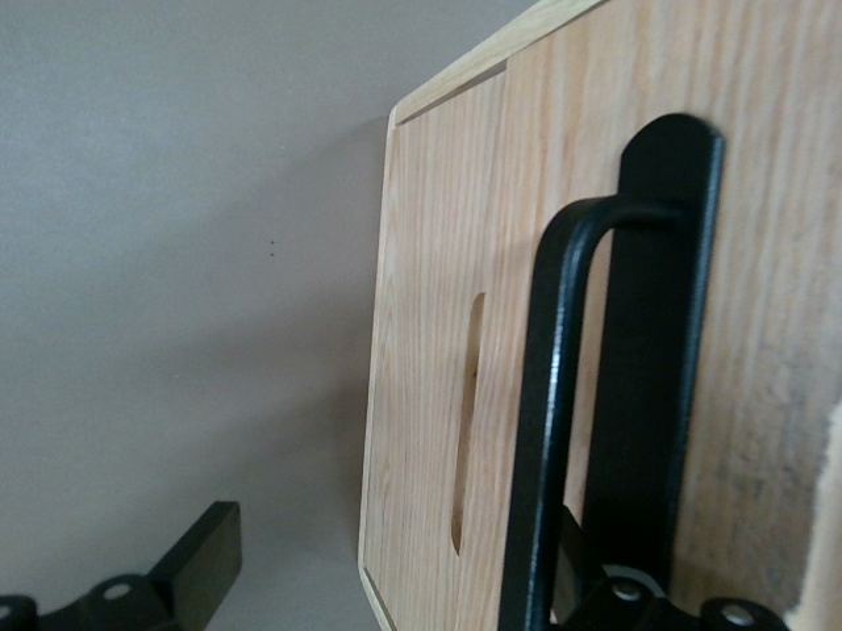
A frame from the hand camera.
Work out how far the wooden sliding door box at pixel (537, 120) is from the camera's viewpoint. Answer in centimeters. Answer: It's 16.2 centimeters away.
